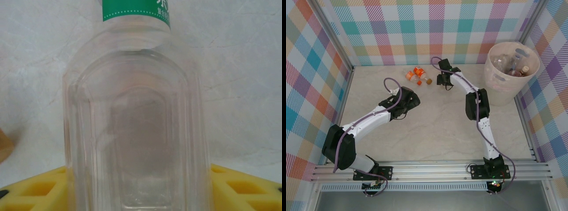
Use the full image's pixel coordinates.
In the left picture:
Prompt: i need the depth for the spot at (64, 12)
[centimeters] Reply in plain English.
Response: The range from the camera to the spot at (64, 12) is 12.9 centimeters.

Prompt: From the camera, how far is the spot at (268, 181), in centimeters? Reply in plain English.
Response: The spot at (268, 181) sits 6.7 centimeters from the camera.

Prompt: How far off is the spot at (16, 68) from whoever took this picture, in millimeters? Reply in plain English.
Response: From where the picture was taken, the spot at (16, 68) is about 129 millimeters away.

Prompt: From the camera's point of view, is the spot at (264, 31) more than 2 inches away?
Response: yes

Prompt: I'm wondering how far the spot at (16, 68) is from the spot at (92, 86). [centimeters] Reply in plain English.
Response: The direct distance between the spot at (92, 86) and the spot at (16, 68) works out to 6.2 centimeters.

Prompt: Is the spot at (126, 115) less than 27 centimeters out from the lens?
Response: yes

